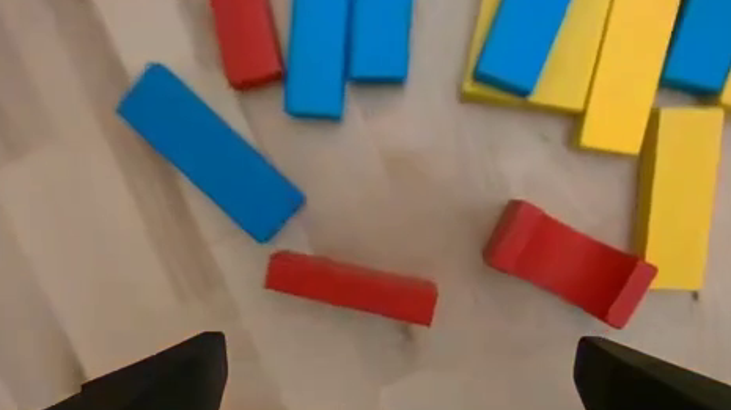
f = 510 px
What about the red bar, within 3 inches of the jaw tips? Write 1 for yes and 0 for no.
0
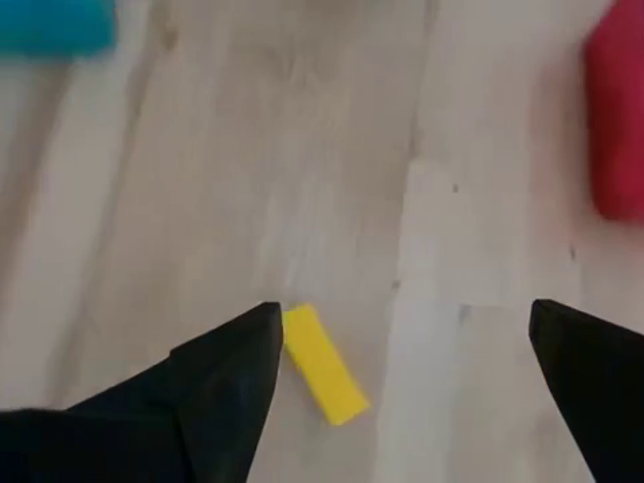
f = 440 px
What about the lone yellow block, within 4 inches of the jaw tips? Write 1 for yes and 0 for no.
0
